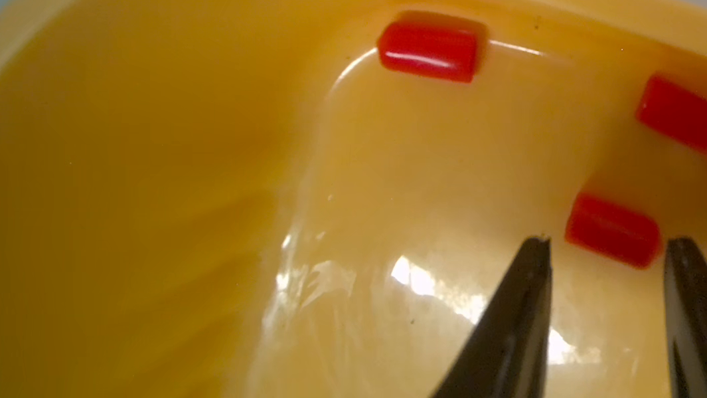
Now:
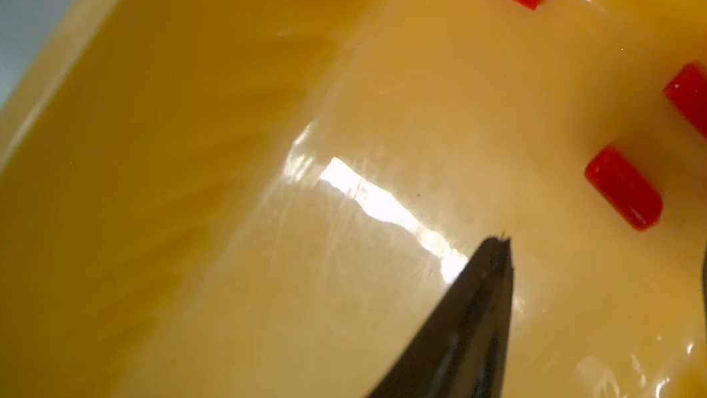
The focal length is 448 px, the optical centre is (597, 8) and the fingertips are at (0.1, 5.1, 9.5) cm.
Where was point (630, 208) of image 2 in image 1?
[623, 250]
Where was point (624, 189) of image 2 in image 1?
[610, 232]
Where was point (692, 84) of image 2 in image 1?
[660, 98]
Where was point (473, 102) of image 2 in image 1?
[435, 197]
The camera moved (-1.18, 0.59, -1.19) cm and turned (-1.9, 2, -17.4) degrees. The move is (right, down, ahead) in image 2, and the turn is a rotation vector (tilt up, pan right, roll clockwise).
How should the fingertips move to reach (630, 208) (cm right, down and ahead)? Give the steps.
Same point in image 1: (623, 250)
Lens distortion: small, but non-square pixels can throw off triangulation
Depth: about 12.9 cm
Right of the camera: about 0.9 cm
Down from the camera: about 5.4 cm
Offset = (right, down, depth) - fingertips = (0.9, 5.4, 12.9) - (0.1, 5.1, 9.5) = (0.8, 0.3, 3.4) cm
Between the fingers? no
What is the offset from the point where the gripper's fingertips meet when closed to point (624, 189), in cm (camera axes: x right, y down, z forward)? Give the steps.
Same point in image 1: (610, 232)
Lens distortion: small, but non-square pixels can throw off triangulation
Depth: about 13.0 cm
Right of the camera: about 0.8 cm
Down from the camera: about 4.9 cm
Offset = (right, down, depth) - fingertips = (0.8, 4.9, 13.0) - (0.1, 5.1, 9.5) = (0.7, -0.2, 3.5) cm
Between the fingers? no
